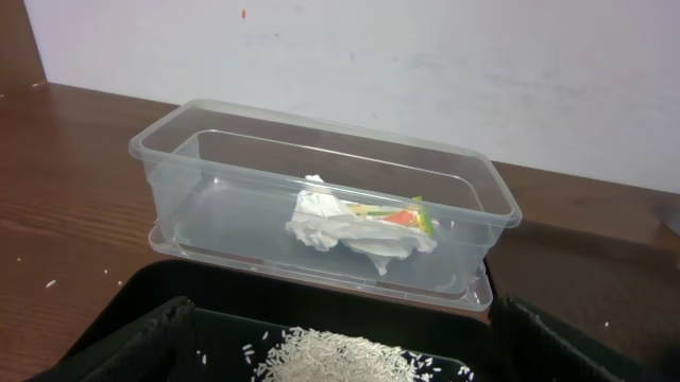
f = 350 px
### Identify the one closer to the camera: the point at (627, 127) or the point at (248, 311). Reply in plain English.
The point at (248, 311) is in front.

### distance camera the point at (344, 102)
Use centimetres. Reply in plain English.
Roughly 58.1 centimetres from the viewpoint.

### How far back from the lens is the point at (295, 366)? Use centimetres. Reply in plain English.
24.3 centimetres or so.

### Estimate how far from the lens the point at (520, 183) is. Use centimetres. Reply in plain English.
Approximately 56.1 centimetres.

